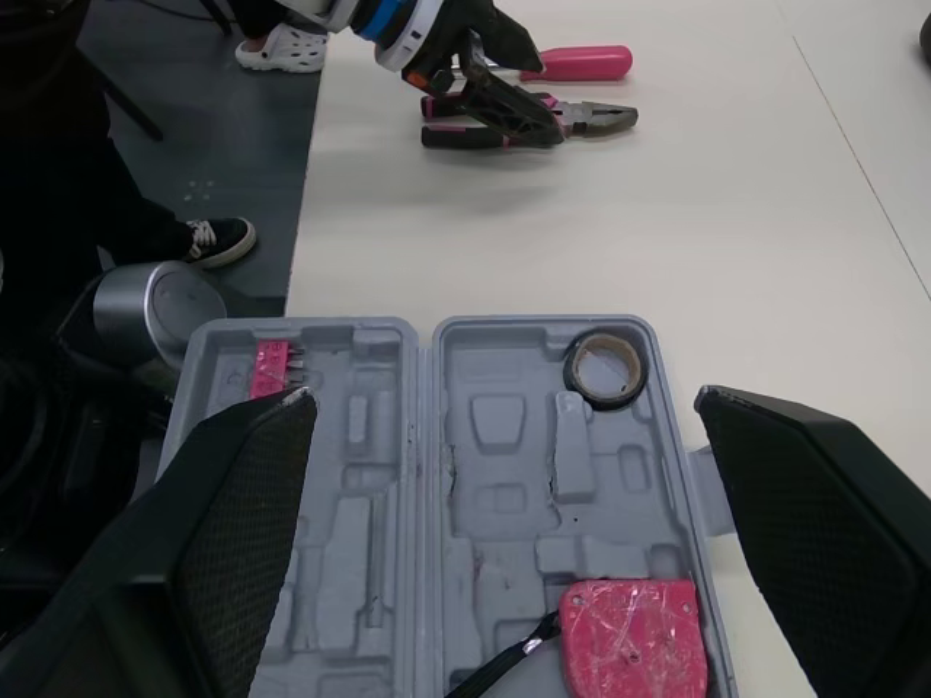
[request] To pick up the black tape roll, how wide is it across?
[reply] Roughly 4.3 centimetres
